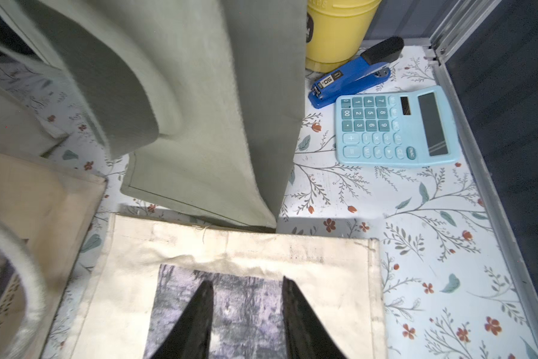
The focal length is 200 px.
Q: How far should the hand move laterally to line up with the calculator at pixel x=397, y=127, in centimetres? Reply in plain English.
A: The side-to-side move that centers the gripper on the calculator at pixel x=397, y=127 is 22.3 centimetres right.
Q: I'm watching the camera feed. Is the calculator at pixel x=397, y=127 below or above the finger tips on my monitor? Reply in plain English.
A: The calculator at pixel x=397, y=127 appears above the finger tips in the camera image.
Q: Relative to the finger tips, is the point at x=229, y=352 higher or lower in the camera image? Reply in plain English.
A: In the camera image, the point at x=229, y=352 appears lower than the finger tips.
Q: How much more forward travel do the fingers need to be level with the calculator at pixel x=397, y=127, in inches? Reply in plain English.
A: The remaining forward travel before the fingers are even with the calculator at pixel x=397, y=127 is 9.6 inches.
